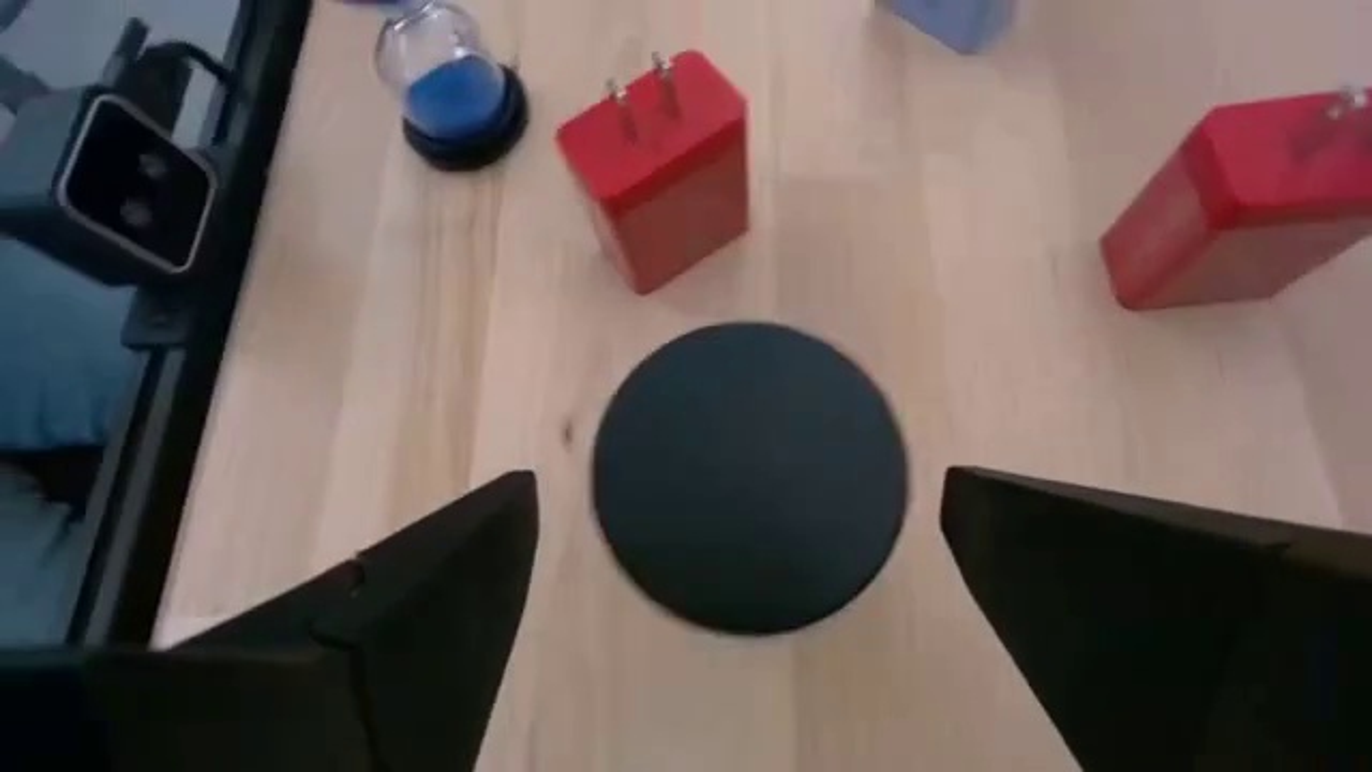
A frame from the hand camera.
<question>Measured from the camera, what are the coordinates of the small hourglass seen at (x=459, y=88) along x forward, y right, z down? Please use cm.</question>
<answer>(22.8, -7.4, -9.8)</answer>
